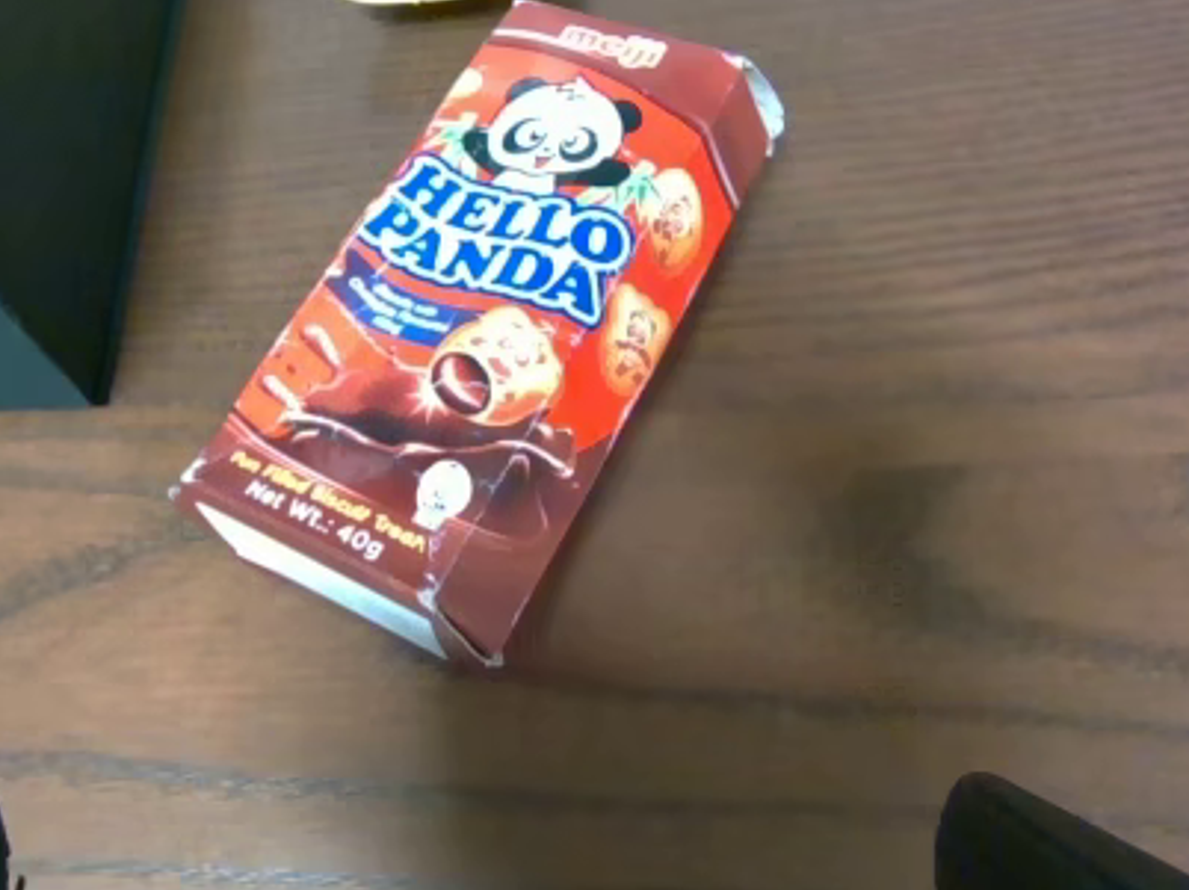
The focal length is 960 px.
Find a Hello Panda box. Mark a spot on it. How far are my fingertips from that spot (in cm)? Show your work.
Where the fingertips would meet: at (453, 854), depth ≈ 9.5 cm
Hello Panda box: at (394, 471), depth ≈ 17.7 cm
Forward = object depth - fingertip depth = 17.7 - 9.5 = 8.2 cm
Right of the fingertips ≈ -1.1 cm
Down from the fingertips ≈ -4.0 cm
Total distance = √(forward² + right² + down²) = √(8.2² + (-1.1)² + (-4.0)²) = 9.2 cm
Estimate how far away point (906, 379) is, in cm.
22.3
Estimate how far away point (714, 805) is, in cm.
19.1
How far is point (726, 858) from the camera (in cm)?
18.7
